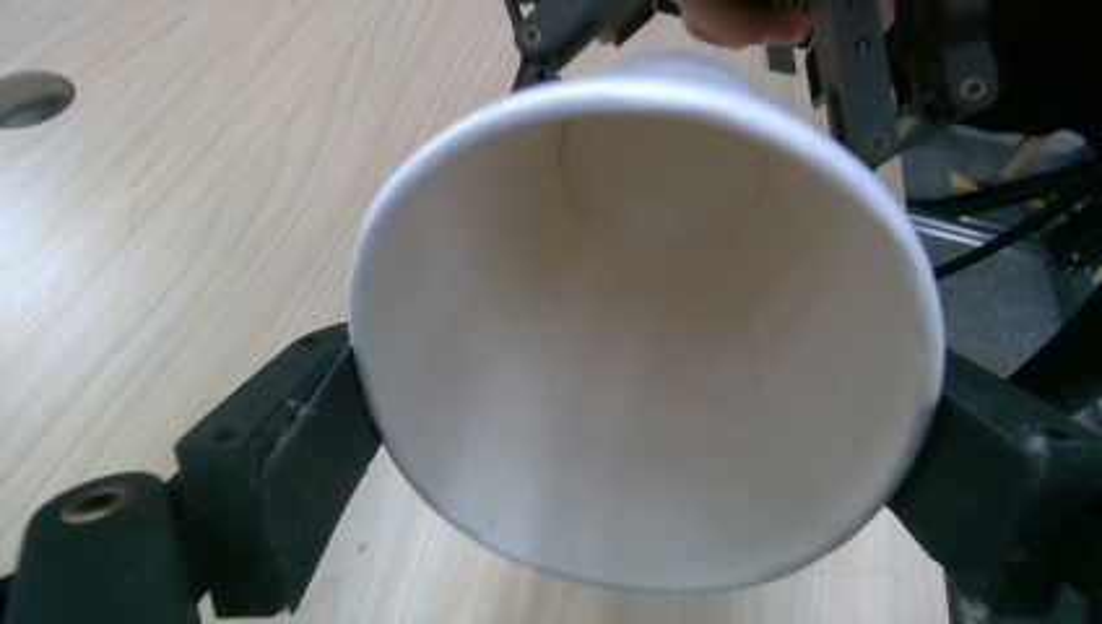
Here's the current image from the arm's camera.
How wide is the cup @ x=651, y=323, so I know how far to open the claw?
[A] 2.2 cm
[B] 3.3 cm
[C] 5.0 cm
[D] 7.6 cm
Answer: D
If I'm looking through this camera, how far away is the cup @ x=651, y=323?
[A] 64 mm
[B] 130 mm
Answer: B
